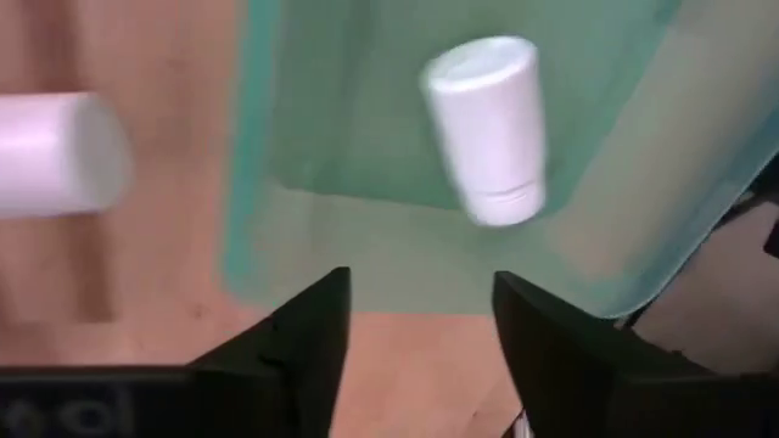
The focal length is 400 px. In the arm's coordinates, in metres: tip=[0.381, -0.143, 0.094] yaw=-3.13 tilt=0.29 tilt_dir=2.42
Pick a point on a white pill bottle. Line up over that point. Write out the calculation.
White pill bottle: at (488, 128)
Going straight down, the gripper lands at: (371, 164)
Gap right in the image: about 0.044 m
Gap up in the image: about 0.022 m
Image right, in the arm's axes = (cos(yaw), sin(yaw)) = (cos(-3.13), sin(-3.13)) = (-1.000, -0.012)
Image up, in the arm's axes = (-sin(yaw), cos(yaw)) = (0.012, -1.000)
Move = gap right * image right + gap up * image up = 0.044 * (-1.000, -0.012) + 0.022 * (0.012, -1.000) = (-0.044, -0.023) m
Target = tip + move = (0.381, -0.143) + (-0.044, -0.023) = (0.337, -0.166) m
Distance to move = sqrt((-0.044)^2 + (-0.023)^2) = 0.050 m
Lined up already (within 0.02 m)? 0.050 >= 0.02, so no
